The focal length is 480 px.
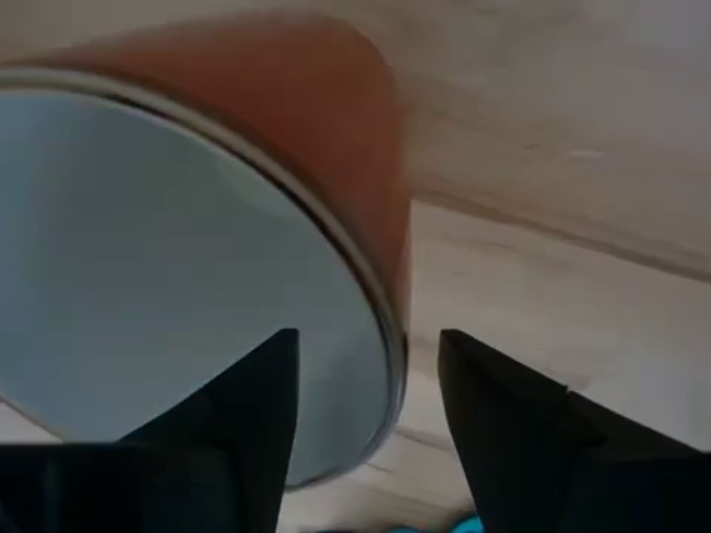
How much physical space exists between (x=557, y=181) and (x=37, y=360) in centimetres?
16.9

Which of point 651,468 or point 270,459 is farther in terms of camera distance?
point 270,459

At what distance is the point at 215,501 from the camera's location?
0.050 meters

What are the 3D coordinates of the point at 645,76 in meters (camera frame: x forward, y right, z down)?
(0.150, 0.089, -0.058)

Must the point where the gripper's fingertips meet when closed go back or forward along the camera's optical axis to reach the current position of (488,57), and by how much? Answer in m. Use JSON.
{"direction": "forward", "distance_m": 0.044}

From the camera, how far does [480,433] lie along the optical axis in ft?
0.276

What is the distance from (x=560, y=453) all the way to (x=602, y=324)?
0.163 metres

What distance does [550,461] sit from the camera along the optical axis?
0.209 ft

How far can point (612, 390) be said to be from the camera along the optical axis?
224 millimetres

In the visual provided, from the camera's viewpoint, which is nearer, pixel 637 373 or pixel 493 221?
pixel 493 221

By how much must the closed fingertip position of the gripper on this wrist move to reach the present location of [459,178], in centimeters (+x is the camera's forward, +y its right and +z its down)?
(6.9, 3.3, -5.3)

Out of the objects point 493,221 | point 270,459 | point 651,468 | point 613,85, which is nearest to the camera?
point 651,468

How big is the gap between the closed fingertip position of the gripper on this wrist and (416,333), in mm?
118

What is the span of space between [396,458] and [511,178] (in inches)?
7.23

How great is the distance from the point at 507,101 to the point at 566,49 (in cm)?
2.2

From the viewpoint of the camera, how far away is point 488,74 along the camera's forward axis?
157mm

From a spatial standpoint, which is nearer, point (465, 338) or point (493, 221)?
point (465, 338)

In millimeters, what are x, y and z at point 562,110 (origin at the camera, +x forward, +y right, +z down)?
(159, 67, -51)

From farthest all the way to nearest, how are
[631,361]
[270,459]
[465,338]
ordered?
[631,361], [465,338], [270,459]

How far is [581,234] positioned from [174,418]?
0.165 m

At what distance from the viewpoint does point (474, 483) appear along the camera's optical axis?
0.088 metres

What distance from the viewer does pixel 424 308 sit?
0.215m

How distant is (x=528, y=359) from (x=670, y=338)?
57 mm

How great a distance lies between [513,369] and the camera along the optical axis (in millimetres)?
83

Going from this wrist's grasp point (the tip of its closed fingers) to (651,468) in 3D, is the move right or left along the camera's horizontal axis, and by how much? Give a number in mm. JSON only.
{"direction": "right", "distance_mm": 23}

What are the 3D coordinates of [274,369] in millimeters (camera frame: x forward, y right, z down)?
(82, -14, 18)

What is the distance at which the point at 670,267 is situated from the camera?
0.605 feet
